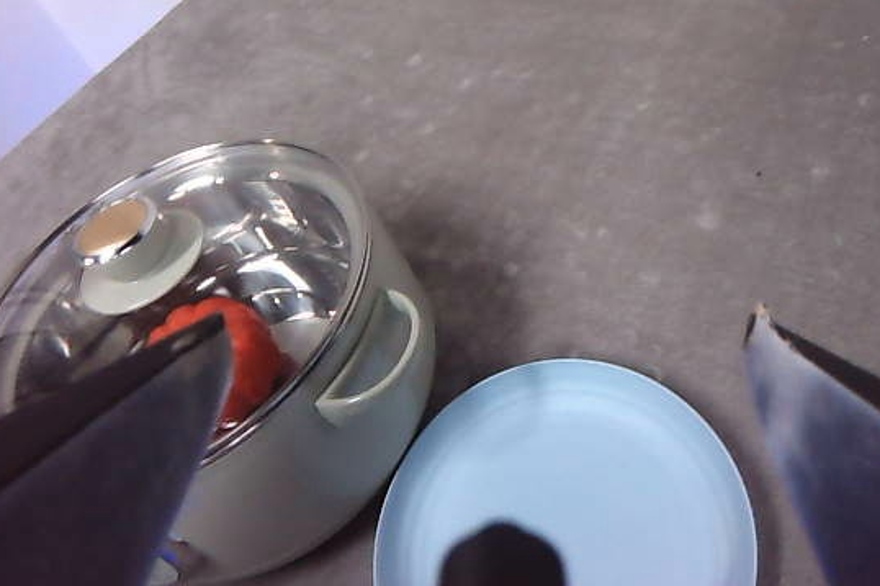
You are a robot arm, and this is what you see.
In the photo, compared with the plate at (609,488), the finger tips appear higher.
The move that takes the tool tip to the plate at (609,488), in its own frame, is 6.7cm right, 23.5cm down and 21.2cm forward.
